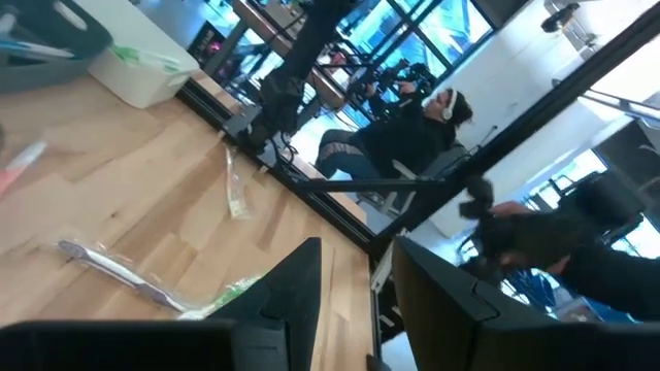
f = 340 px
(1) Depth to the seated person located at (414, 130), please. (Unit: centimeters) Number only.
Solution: 218.4
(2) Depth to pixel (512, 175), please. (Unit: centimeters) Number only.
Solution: 432.7
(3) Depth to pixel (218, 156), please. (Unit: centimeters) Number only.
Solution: 60.6
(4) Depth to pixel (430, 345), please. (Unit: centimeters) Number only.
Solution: 7.7
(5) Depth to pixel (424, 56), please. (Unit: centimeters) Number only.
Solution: 413.9
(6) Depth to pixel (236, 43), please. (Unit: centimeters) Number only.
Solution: 186.6
